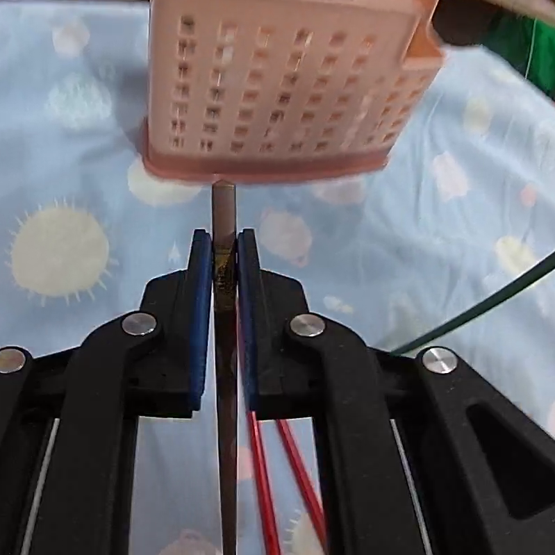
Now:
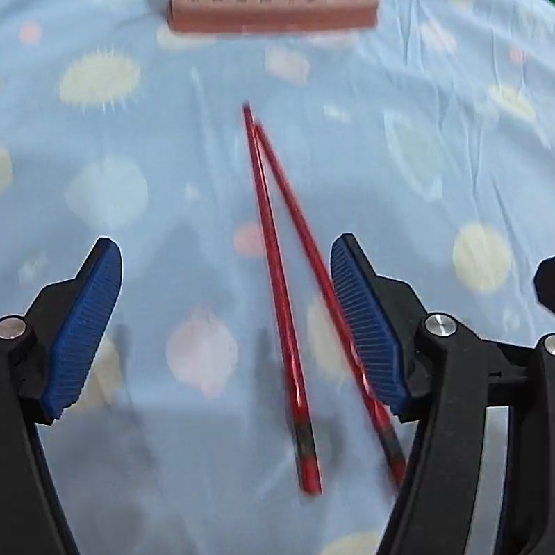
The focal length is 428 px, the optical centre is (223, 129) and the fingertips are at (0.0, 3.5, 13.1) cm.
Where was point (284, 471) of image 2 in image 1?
out of view
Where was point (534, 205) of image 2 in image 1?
[522, 383]
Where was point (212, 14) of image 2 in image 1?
[198, 161]
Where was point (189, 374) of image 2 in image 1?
out of view
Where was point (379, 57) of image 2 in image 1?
[390, 219]
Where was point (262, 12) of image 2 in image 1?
[260, 161]
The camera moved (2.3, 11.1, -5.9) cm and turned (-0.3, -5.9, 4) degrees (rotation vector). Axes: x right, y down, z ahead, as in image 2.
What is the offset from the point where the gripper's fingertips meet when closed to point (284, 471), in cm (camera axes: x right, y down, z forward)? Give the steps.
In image 1: out of view, so can't triangulate
Depth by eye ~ 14.9 cm
Right of the camera ~ 2.8 cm
Down from the camera ~ 15.7 cm
From the fingertips = (right, down, depth) - fingertips = (2.8, 15.7, 14.9) - (0.0, 3.5, 13.1) = (2.8, 12.2, 1.8) cm
Would the fingertips close on that exact spot? no
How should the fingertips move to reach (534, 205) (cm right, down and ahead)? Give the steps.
In image 1: (522, 383)
Lens distortion: too large to triangulate
Depth by eye ~ 24.5 cm
Right of the camera ~ 22.3 cm
Down from the camera ~ 5.5 cm
From the fingertips = (right, down, depth) - fingertips = (22.3, 5.5, 24.5) - (0.0, 3.5, 13.1) = (22.3, 2.0, 11.4) cm
Would the fingertips close on that exact spot? no
